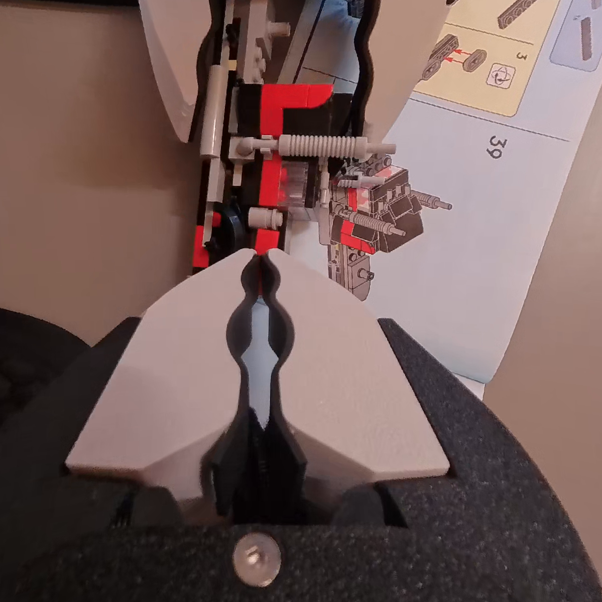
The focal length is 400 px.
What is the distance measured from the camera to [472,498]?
0.07m

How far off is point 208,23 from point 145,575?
0.460 feet

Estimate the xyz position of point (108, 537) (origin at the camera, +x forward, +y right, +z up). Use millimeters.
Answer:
(52, -25, -30)

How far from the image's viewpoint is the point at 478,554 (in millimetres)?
59

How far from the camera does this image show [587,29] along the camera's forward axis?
17.0 cm

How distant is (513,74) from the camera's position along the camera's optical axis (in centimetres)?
17.2

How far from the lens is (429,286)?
6.94 inches

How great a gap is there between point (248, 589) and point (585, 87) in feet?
0.69

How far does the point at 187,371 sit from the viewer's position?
0.263 feet

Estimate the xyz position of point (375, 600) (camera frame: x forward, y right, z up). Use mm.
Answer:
(50, 8, -34)

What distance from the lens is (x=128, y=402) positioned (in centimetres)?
7.3

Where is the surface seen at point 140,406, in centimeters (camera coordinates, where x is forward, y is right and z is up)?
(7.3, -3.0, -1.9)

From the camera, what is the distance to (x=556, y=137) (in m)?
0.17

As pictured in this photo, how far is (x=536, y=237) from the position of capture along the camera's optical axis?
0.569 feet
